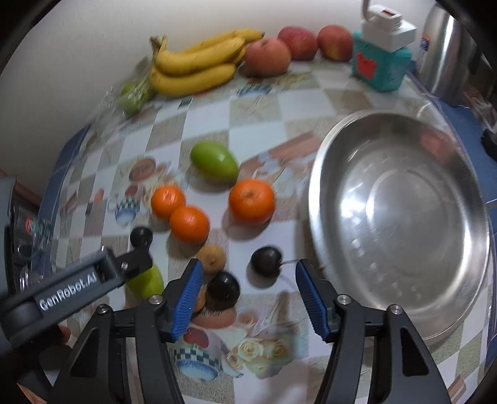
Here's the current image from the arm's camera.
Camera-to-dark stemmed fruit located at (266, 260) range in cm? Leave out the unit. 14.0
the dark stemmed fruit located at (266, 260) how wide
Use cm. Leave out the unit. 2.4
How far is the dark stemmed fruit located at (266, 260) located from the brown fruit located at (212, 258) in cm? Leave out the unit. 4.2
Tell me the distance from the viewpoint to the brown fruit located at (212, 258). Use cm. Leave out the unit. 14.7
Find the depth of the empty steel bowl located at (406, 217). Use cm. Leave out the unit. 13.7
